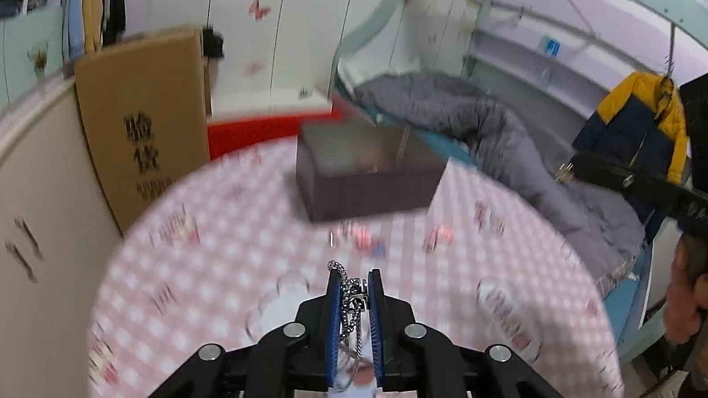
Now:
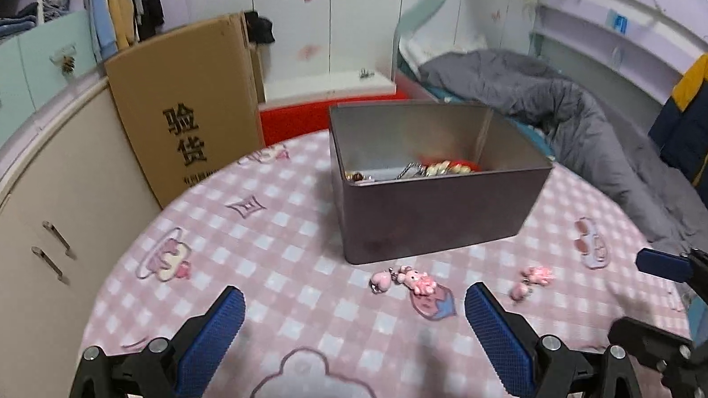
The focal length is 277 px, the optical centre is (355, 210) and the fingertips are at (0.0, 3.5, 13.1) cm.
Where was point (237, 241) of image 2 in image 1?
[232, 214]
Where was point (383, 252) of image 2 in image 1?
[336, 217]
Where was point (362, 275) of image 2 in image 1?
[323, 231]
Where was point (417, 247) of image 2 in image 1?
[358, 215]
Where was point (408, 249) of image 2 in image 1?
[353, 215]
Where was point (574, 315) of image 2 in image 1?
[473, 262]
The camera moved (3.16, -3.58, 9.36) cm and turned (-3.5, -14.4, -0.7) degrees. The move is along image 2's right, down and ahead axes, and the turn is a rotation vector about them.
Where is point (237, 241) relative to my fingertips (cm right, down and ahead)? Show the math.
In image 1: (232, 214)
Lens distortion: small
Corrected for the turn = (232, 214) rotated by (3.5, 14.4, 0.7) degrees = (308, 196)
Disparity in x = 308 - 237 = 71 px
Pixels from centre = 308 - 355 = -47 px
Depth = (focal length * move right - pixels from centre * move ahead) / disparity = (277 * 3.16 - (-47) * 9.36) / 71 = (875.32 - (-439.92)) / 71 = 1315.24 / 71 = 18.5 cm
Right of the camera: about -8.5 cm
Down from the camera: about 2.2 cm
Offset = (right, down, depth) - fingertips = (-8.5, 2.2, 18.5) - (0.0, 3.5, 13.1) = (-8.5, -1.3, 5.4) cm
Between the fingers? no
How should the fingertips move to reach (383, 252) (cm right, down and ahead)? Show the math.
In image 1: (336, 217)
Lens distortion: small
Corrected for the turn = (336, 217) rotated by (3.5, 14.4, 0.7) degrees = (406, 200)
Disparity in y = 200 - 252 = -52 px
Pixels from centre = 200 - 210 = -10 px
Depth = (focal length * move down - pixels from centre * move ahead) / disparity = (277 * (-3.58) - (-10) * 9.36) / (-52) = (-991.66 - (-93.6)) / (-52) = -898.06 / (-52) = 17.3 cm
Right of the camera = (x - centre x) * depth / focal length = (383 - 355) * 17.3 / 277 = 1.7 cm
Down from the camera = (y - centre y) * depth / focal length = (252 - 210) * 17.3 / 277 = 2.6 cm
Offset = (right, down, depth) - fingertips = (1.7, 2.6, 17.3) - (0.0, 3.5, 13.1) = (1.7, -0.9, 4.2) cm
Between the fingers? no
